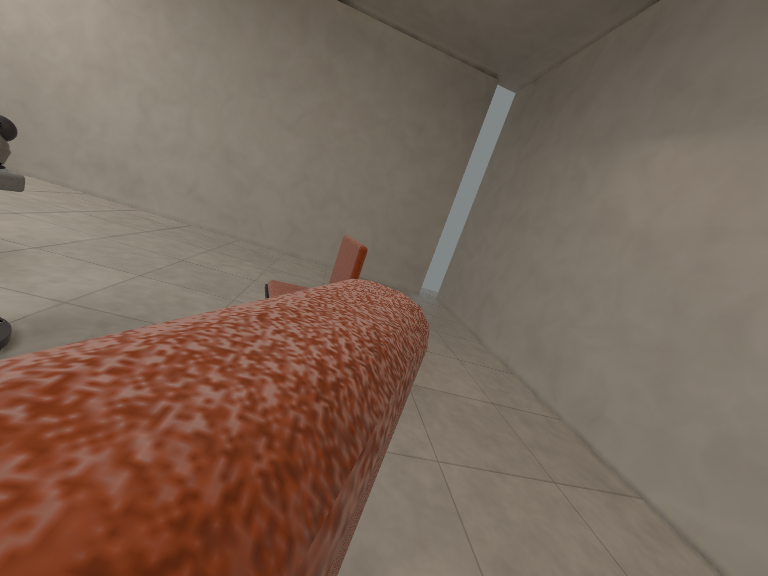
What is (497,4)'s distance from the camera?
3.909 meters

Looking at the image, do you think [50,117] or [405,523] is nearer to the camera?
[405,523]

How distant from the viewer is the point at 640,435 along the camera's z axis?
2194 millimetres

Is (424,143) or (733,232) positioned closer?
(733,232)

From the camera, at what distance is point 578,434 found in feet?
8.646

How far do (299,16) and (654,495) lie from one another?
6.951 m

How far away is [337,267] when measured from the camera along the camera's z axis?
7.384 feet

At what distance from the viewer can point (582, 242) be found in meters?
3.191

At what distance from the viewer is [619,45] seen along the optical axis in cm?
349.7

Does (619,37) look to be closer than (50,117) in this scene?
Yes

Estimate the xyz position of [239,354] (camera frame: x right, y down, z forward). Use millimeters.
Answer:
(-61, 28, 131)

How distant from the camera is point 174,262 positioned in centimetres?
338.8

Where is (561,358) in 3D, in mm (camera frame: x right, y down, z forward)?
(1719, 683, 3025)

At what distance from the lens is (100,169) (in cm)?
499.5

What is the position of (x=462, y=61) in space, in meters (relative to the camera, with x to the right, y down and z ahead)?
(1.346, -3.884, 5.355)

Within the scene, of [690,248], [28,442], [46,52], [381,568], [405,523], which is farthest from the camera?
[46,52]

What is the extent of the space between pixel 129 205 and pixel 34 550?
675.3 centimetres

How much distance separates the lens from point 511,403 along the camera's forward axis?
2822 mm

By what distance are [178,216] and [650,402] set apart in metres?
6.544

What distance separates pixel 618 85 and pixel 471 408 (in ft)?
12.172

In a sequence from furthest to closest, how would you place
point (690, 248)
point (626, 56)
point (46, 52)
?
point (46, 52) > point (626, 56) > point (690, 248)

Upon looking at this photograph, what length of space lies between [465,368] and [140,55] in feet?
21.080

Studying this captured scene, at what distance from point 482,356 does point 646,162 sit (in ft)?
8.192
